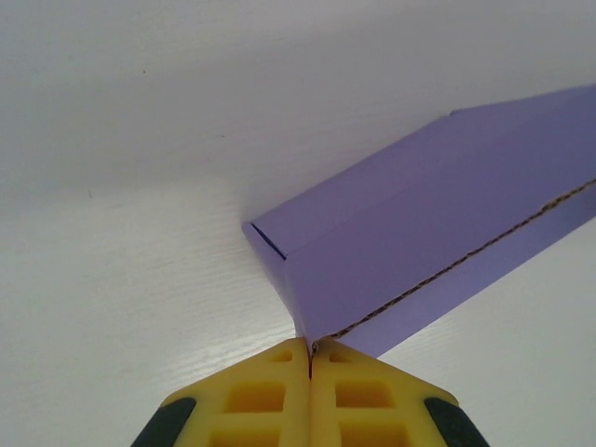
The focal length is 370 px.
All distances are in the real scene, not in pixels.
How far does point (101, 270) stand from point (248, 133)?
0.351 feet

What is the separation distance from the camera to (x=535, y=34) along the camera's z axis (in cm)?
24.7

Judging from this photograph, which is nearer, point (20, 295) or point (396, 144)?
point (20, 295)

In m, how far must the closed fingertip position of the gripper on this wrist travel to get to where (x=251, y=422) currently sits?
0.036

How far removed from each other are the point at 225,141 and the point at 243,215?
0.042m

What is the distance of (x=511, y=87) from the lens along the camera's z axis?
0.806ft

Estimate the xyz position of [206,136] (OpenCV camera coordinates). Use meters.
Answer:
(-0.049, -0.048, 0.200)

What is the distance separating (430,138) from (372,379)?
0.160 meters

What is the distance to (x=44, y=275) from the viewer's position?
18.4 centimetres

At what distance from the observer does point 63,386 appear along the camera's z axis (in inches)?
7.38

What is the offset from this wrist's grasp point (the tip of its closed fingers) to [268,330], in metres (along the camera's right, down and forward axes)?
(-0.017, 0.027, 0.117)

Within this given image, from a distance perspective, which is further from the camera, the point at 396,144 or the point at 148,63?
the point at 396,144

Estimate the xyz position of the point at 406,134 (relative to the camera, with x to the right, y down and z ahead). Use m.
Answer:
(0.070, -0.056, 0.229)

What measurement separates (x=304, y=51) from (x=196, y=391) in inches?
7.71

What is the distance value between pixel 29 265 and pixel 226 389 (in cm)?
16.7

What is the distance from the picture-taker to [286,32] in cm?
20.7

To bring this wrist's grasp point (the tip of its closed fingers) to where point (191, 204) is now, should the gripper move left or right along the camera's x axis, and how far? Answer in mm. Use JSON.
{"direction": "left", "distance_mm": 59}

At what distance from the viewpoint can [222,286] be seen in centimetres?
20.3

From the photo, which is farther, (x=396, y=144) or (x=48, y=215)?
(x=396, y=144)

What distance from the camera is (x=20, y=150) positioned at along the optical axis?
0.590ft

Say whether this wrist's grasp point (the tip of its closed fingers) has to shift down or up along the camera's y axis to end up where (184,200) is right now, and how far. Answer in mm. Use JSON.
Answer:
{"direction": "up", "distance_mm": 47}

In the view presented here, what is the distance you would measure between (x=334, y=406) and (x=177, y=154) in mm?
168

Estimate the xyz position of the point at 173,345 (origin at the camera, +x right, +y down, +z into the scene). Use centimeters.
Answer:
(-6.6, 6.7, 19.9)

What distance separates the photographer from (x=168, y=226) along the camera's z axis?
0.197 meters

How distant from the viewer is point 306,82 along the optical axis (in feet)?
0.695
